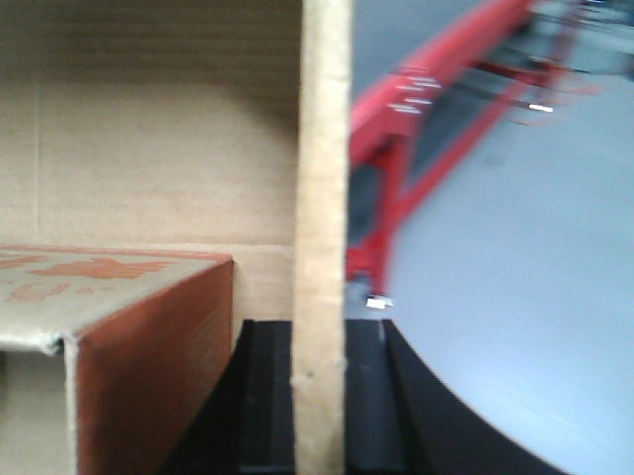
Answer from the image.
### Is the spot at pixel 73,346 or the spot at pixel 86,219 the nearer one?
The spot at pixel 73,346

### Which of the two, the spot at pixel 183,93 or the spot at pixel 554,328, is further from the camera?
The spot at pixel 554,328

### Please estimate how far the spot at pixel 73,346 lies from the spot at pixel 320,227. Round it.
Around 7 cm

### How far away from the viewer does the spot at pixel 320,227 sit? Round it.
Around 8 cm

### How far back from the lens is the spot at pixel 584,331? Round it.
Around 109 cm

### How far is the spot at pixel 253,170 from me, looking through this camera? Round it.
Around 25 cm

